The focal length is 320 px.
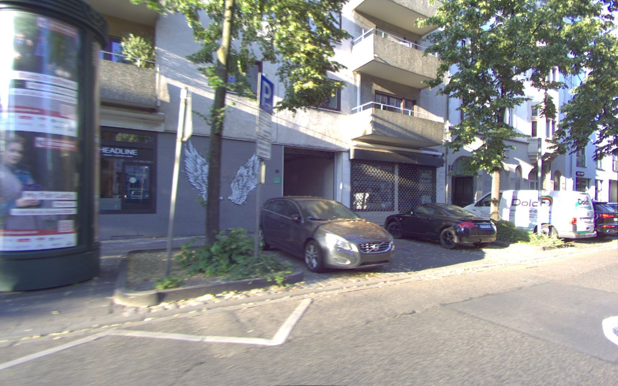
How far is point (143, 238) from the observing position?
10.0 metres

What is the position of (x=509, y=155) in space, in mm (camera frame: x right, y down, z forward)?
(13389, -2598, 21482)

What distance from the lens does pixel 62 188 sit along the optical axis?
494 centimetres

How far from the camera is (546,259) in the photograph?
8.14 meters

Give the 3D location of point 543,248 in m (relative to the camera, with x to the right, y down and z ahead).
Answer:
(7.17, 1.57, 9.79)

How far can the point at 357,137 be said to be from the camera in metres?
14.8

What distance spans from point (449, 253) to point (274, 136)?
7.58 meters

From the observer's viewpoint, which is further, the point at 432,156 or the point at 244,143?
the point at 432,156

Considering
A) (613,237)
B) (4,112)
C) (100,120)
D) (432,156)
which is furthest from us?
(432,156)

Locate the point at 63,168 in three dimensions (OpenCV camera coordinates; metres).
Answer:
(-3.89, -0.40, 4.98)

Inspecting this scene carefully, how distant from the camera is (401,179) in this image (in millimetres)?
16019

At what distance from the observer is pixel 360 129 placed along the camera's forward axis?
45.2ft

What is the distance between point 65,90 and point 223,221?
7.09 metres

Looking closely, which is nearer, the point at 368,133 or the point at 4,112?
the point at 4,112

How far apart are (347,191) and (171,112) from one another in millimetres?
7806

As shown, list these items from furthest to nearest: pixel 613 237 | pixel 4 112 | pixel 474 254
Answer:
pixel 613 237, pixel 474 254, pixel 4 112

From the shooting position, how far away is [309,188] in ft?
54.6

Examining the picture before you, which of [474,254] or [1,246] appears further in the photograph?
[474,254]

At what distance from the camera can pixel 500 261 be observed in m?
7.78

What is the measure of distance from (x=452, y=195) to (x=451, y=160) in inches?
130

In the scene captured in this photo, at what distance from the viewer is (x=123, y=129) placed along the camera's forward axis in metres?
9.97

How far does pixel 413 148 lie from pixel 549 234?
7.22m

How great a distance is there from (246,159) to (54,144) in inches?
290
